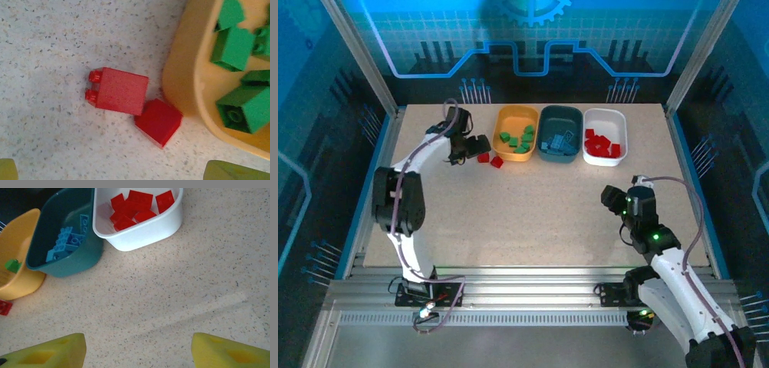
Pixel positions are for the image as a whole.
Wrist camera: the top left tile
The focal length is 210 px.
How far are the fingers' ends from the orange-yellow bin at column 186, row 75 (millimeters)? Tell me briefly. Straight-line range from the fingertips to the orange-yellow bin at column 186, row 75: 94 millimeters.
